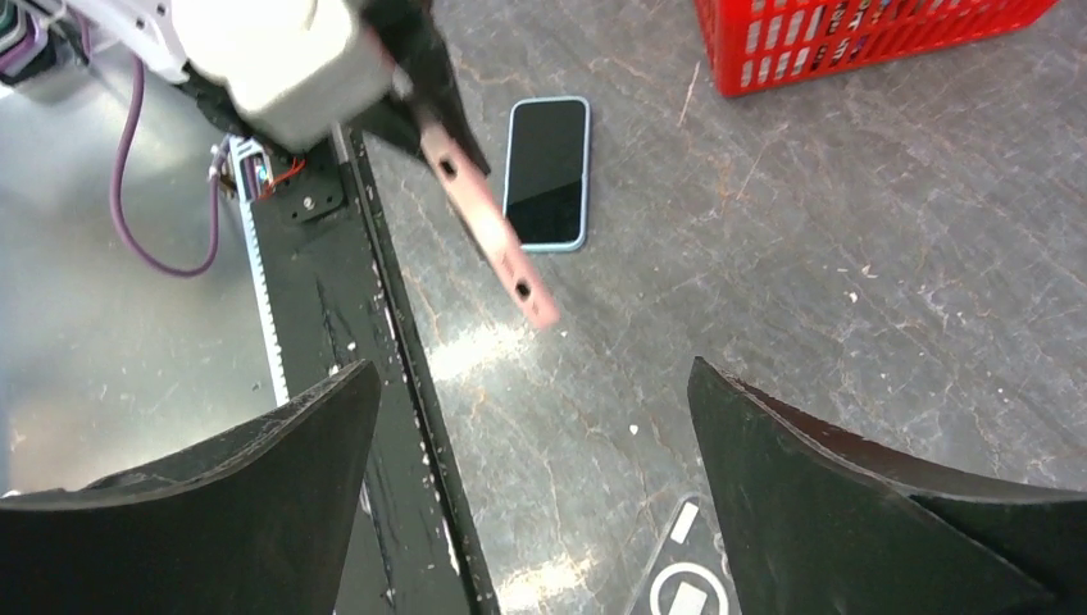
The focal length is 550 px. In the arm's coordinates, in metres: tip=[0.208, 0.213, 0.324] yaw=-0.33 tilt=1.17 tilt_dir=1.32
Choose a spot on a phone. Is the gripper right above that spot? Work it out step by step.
Phone: pixel (545, 204)
Spot straight below the gripper: (609, 434)
Gap right in the image: about -0.048 m
Gap up in the image: about 0.203 m
Image right, in the arm's axes = (cos(yaw), sin(yaw)) = (cos(-0.33), sin(-0.33)) = (0.946, -0.324)
Image up, in the arm's axes = (-sin(yaw), cos(yaw)) = (0.324, 0.946)
Move = gap right * image right + gap up * image up = -0.048 * (0.946, -0.324) + 0.203 * (0.324, 0.946) = (0.020, 0.208) m
New position = tip + move = (0.208, 0.213) + (0.020, 0.208) = (0.228, 0.421) m
Distance to move = sqrt(0.020^2 + 0.208^2) = 0.209 m
Lined up (within 0.02 m)? 0.209 >= 0.02, so no
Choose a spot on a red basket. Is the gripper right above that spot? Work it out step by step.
Red basket: pixel (779, 41)
Spot straight below the gripper: (609, 434)
Gap right in the image: about 0.148 m
Gap up in the image: about 0.284 m
Image right, in the arm's axes = (cos(yaw), sin(yaw)) = (cos(-0.33), sin(-0.33)) = (0.946, -0.324)
Image up, in the arm's axes = (-sin(yaw), cos(yaw)) = (0.324, 0.946)
Move = gap right * image right + gap up * image up = 0.148 * (0.946, -0.324) + 0.284 * (0.324, 0.946) = (0.232, 0.221) m
New position = tip + move = (0.208, 0.213) + (0.232, 0.221) = (0.440, 0.434) m
Distance to move = sqrt(0.232^2 + 0.221^2) = 0.320 m
Lined up (within 0.02 m)? 0.320 >= 0.02, so no
